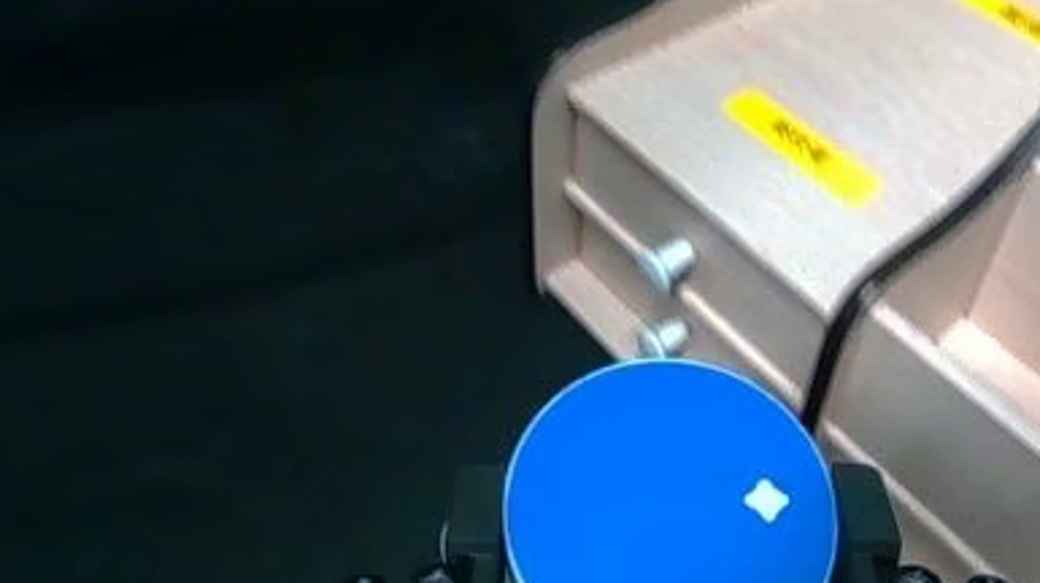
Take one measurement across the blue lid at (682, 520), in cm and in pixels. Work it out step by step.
Actual size ≈ 4.5 cm
Opposite edges: (506, 520), (836, 520)
Apparent size = 836 − 506 = 330 px
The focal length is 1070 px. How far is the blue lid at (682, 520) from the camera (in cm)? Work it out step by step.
Depth = focal length × actual size / apparent size = 1070 × 4.5 / 330 = 14.6 cm
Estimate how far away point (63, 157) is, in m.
0.390
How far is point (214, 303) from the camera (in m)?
0.344
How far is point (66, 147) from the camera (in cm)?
39.3
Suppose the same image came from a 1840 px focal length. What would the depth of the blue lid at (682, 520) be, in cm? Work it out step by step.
Depth = focal length × actual size / apparent size = 1840 × 4.5 / 330 = 25.1 cm
